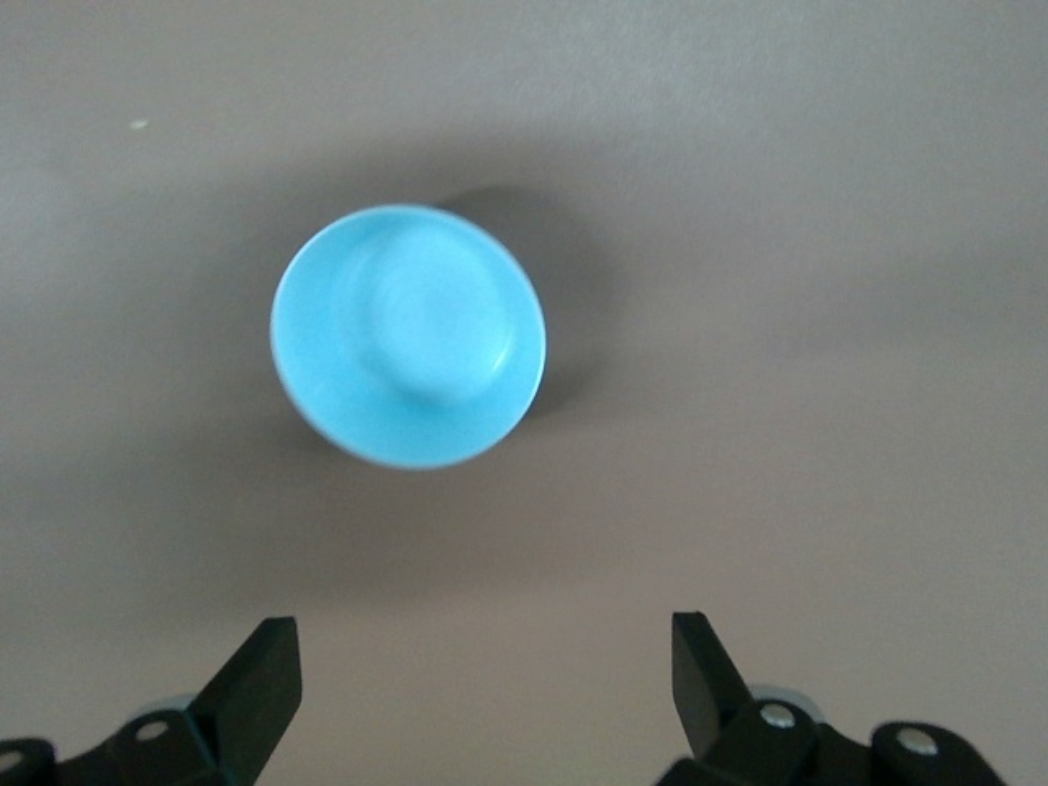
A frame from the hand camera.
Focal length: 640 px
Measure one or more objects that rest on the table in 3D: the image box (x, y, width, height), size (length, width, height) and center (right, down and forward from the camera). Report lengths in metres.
light blue bowl: [270, 205, 275, 265], [0.120, 0.118, 0.037], [-0.053, -0.027, 0.305] m

